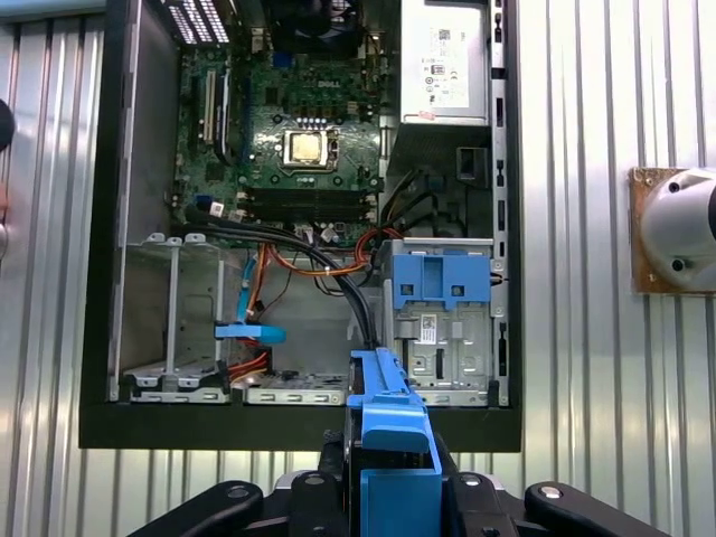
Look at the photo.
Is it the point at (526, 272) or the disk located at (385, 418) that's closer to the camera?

The disk located at (385, 418) is closest.

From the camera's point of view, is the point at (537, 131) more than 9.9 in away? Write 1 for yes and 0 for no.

1

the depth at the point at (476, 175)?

Roughly 0.390 m.

